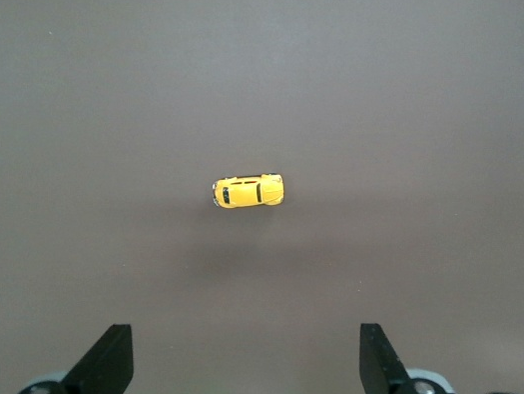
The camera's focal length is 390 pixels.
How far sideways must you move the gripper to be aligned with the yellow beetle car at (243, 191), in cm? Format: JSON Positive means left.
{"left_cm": 3}

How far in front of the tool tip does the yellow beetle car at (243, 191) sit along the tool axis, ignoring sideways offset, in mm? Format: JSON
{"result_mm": 420}

